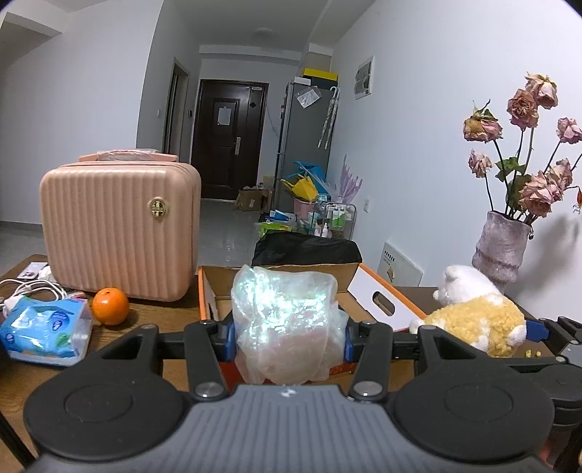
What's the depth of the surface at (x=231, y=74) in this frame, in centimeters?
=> 386.0 centimeters
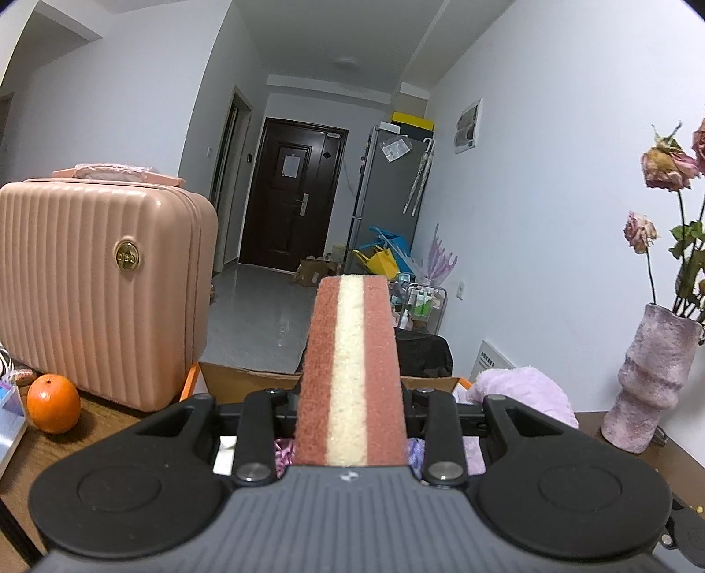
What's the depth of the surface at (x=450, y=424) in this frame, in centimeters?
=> 8.1 centimeters
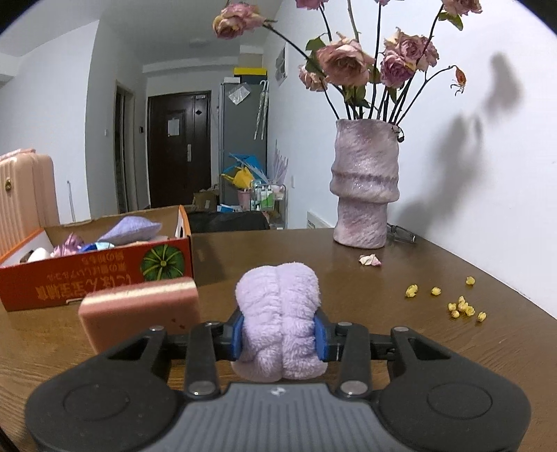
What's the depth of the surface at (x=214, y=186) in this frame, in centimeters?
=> 453.0 centimeters
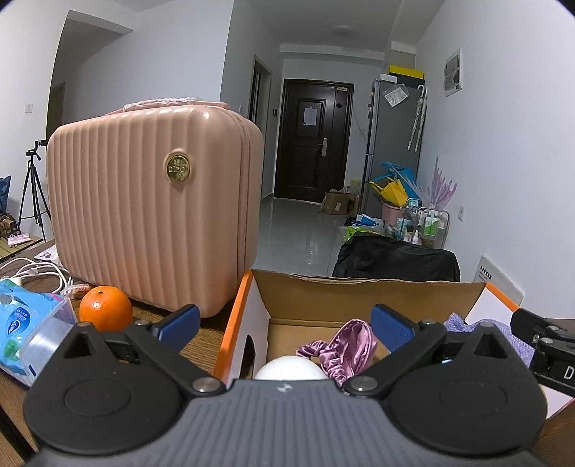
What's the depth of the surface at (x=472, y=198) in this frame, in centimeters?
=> 128.6 centimeters
